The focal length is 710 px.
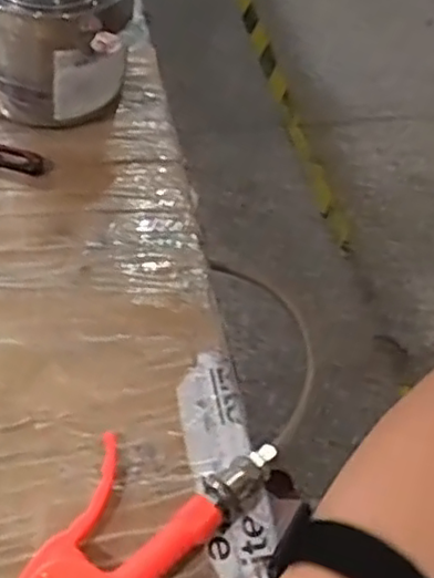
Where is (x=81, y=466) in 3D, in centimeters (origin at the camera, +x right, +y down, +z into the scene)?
(-8.1, 10.6, 42.6)

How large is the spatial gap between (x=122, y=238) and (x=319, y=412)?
874mm

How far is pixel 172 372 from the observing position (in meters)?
0.47

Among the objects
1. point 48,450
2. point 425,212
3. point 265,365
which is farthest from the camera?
point 425,212

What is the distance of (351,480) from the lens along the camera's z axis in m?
0.32

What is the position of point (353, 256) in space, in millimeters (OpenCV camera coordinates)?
(292, -71, 1527)

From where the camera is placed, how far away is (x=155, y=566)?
389 millimetres

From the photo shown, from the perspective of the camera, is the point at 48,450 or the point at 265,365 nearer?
the point at 48,450

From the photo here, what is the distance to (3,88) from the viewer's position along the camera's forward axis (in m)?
0.54

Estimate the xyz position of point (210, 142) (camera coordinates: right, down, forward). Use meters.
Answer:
(-0.013, -0.316, 1.504)

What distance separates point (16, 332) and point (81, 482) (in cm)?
10.9

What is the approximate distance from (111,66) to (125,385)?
0.879 feet

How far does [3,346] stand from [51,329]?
33mm

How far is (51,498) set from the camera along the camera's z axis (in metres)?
0.41

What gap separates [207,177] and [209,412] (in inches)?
45.49

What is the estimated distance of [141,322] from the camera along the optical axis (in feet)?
1.60

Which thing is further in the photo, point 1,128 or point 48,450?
point 1,128

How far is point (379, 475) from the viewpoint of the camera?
31.9cm

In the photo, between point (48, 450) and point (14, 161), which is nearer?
point (48, 450)

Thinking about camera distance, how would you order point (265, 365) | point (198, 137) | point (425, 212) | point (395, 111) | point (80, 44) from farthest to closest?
point (395, 111) → point (425, 212) → point (198, 137) → point (265, 365) → point (80, 44)

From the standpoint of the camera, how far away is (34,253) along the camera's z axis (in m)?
0.50

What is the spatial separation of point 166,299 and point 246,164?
3.546 feet

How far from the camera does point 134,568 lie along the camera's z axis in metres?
0.38
